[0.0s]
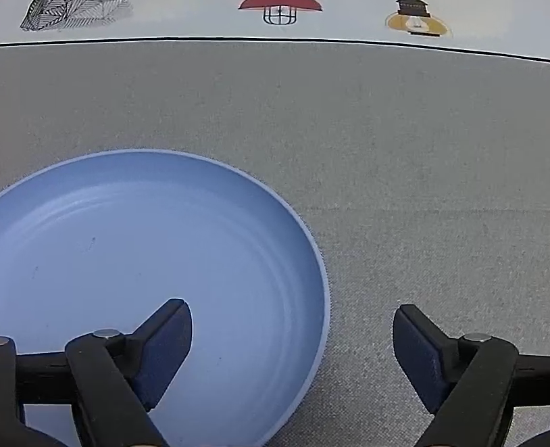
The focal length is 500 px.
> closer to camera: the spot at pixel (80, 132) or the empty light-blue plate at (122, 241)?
the empty light-blue plate at (122, 241)
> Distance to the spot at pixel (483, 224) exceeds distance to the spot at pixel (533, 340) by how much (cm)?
5.6 centimetres
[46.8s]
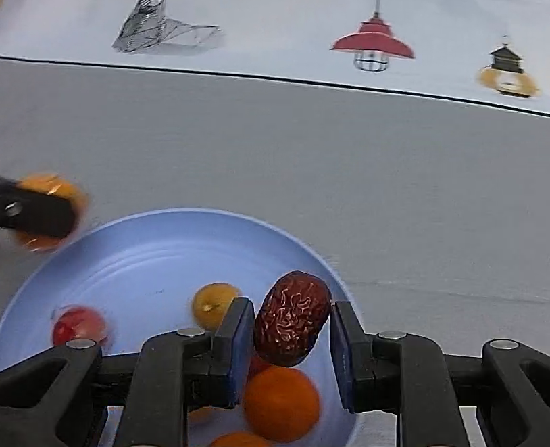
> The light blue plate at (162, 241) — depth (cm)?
31.0 centimetres
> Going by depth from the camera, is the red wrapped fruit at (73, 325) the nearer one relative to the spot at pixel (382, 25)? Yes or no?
yes
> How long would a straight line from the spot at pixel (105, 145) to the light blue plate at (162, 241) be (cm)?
13.3 centimetres
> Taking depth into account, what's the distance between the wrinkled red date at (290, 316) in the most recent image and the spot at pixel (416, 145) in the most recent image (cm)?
28.1 centimetres
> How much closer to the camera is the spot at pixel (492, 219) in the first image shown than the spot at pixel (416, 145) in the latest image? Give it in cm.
9.6 centimetres
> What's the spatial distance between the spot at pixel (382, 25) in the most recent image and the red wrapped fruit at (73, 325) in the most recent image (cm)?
40.2 centimetres
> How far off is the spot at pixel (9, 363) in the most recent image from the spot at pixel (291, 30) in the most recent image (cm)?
40.4 centimetres
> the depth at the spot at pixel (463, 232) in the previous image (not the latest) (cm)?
28.4 centimetres
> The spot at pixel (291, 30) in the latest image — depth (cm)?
49.3 centimetres
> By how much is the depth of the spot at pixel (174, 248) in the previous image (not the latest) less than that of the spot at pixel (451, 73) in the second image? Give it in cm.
18.4 centimetres
